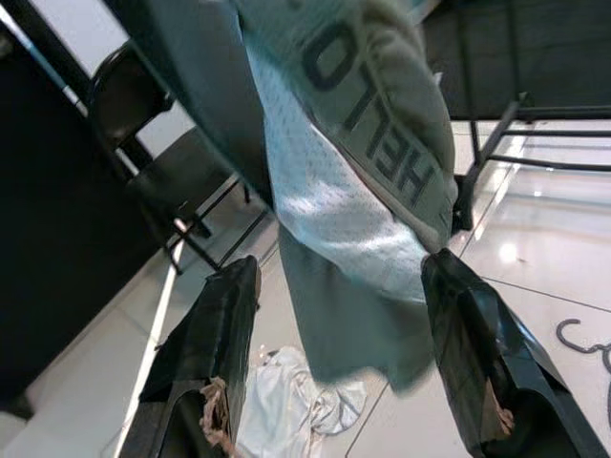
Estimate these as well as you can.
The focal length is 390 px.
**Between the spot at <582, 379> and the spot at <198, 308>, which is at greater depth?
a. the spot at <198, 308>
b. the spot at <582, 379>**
b

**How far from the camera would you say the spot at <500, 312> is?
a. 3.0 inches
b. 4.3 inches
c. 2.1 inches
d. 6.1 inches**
a

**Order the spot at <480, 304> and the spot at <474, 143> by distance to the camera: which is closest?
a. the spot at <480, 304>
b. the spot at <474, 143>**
a

